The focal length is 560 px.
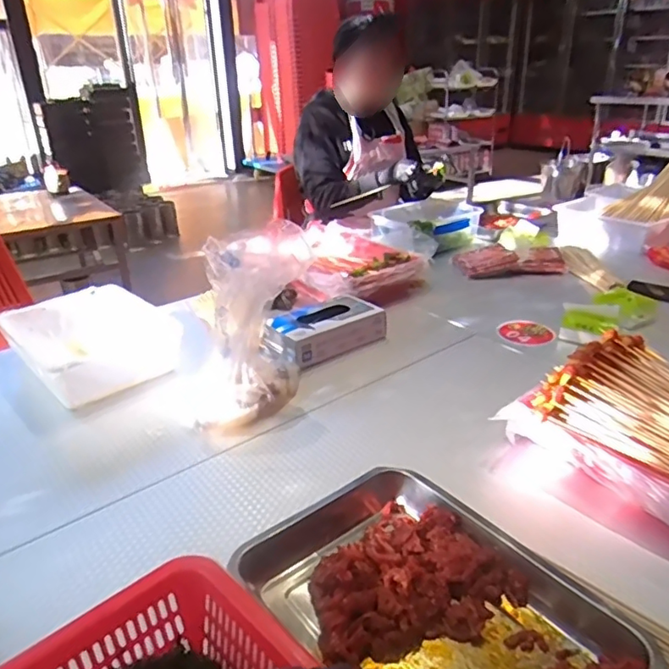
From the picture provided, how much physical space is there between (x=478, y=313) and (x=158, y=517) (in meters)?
0.838

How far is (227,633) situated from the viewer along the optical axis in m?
0.496

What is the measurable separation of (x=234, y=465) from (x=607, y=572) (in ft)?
1.581

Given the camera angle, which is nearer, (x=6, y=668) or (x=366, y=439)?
(x=6, y=668)

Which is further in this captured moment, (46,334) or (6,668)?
(46,334)

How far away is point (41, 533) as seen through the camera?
0.670 metres

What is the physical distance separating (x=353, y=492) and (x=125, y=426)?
399 mm

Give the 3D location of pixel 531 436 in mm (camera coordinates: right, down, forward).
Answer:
(271, 141, 780)

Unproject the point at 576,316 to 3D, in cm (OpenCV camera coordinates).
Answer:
(45.3, -3.4, 105.8)

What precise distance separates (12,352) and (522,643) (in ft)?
3.336

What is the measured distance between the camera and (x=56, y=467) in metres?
0.794

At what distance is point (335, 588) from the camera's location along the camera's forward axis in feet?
1.876

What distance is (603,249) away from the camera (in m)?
1.690

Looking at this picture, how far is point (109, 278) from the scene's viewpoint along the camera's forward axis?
7.683ft

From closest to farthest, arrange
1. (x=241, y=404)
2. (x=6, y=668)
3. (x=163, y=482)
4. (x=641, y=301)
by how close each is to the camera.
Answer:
(x=6, y=668), (x=163, y=482), (x=241, y=404), (x=641, y=301)

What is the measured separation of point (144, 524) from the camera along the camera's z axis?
70.5 centimetres

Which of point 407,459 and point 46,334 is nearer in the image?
point 407,459

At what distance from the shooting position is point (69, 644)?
0.449m

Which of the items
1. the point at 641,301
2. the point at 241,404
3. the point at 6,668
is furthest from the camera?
the point at 641,301

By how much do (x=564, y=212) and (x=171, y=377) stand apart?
1233 mm

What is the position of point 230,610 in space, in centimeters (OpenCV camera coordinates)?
(-8.9, 23.6, 48.1)

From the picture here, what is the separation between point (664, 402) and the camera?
74.5 centimetres

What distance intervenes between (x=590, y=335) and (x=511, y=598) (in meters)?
0.622
